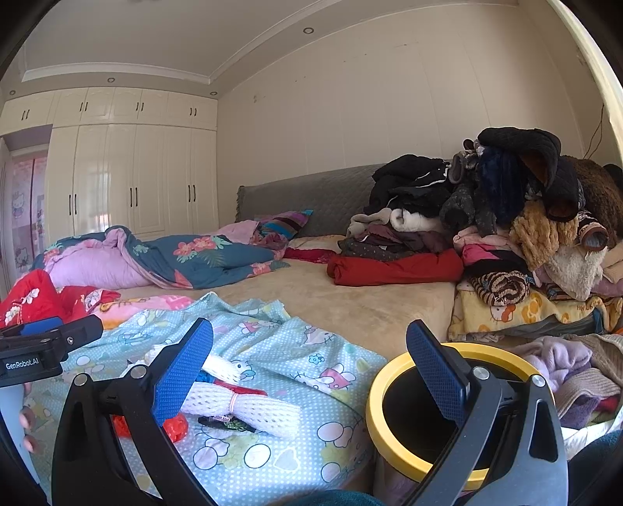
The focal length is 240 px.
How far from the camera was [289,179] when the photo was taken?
2.104 metres

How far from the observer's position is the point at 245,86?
2.439 metres

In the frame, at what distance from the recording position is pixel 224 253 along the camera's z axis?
3.449ft

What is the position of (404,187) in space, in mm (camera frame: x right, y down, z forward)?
(418, -302, 973)

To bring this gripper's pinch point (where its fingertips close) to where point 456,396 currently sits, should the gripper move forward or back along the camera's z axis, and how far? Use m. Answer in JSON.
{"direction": "back", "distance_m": 0.068}

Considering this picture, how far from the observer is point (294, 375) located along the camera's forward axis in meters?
0.324

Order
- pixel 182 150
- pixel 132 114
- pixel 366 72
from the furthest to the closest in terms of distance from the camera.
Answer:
pixel 182 150 → pixel 132 114 → pixel 366 72

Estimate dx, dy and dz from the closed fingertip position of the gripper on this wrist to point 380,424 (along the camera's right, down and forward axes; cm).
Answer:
(7.5, 14.6, 7.3)

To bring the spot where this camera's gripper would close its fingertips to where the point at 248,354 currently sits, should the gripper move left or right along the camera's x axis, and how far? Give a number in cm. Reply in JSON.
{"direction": "left", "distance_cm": 11.8}

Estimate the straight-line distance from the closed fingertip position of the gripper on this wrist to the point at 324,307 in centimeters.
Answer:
55.2

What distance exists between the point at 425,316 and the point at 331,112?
190.1 centimetres

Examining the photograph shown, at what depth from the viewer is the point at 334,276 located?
38.29 inches

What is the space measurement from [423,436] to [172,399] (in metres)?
0.273

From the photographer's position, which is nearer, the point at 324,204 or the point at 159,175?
the point at 324,204

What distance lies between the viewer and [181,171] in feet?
8.597

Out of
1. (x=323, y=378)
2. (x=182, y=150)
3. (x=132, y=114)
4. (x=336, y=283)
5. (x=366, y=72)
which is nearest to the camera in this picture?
(x=323, y=378)

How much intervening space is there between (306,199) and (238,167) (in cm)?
135.1

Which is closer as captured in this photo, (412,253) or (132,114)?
(412,253)

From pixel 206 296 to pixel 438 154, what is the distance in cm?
162.3

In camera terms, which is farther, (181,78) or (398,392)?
(181,78)

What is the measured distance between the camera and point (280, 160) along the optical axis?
89.47 inches

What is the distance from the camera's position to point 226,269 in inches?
40.81

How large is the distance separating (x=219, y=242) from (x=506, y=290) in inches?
47.52

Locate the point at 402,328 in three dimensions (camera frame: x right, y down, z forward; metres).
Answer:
(0.211, 0.166, 0.500)

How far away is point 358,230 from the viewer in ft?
3.385

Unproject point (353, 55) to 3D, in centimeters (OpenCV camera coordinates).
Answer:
(38.8, -178.6, 155.4)

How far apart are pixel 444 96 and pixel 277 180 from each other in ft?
5.722
